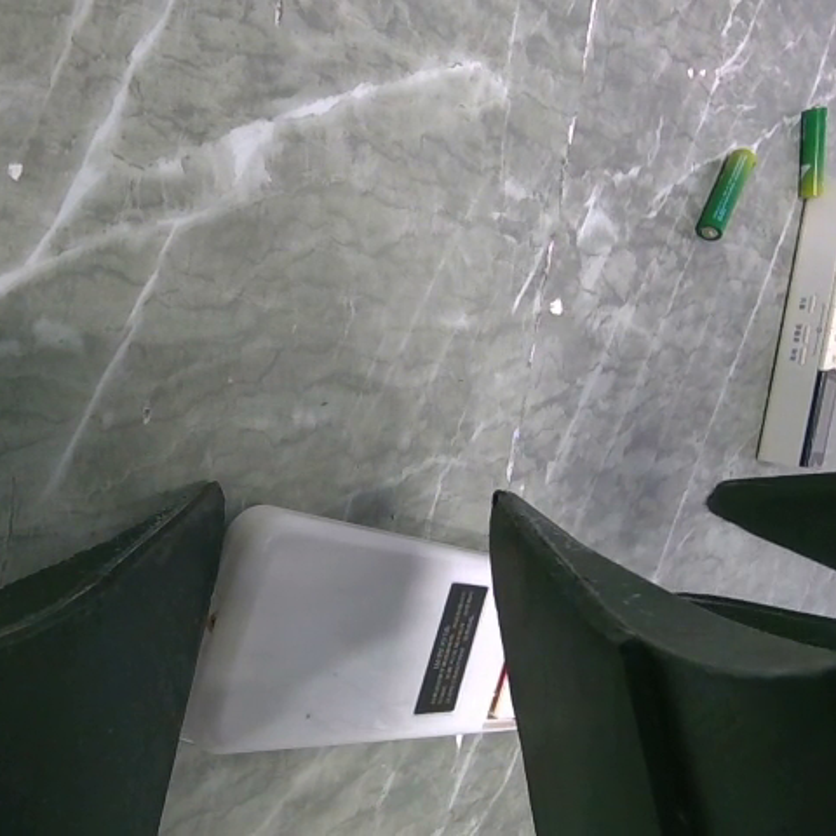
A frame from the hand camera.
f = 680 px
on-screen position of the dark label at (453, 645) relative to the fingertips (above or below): below
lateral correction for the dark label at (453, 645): right
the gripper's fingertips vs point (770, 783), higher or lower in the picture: higher
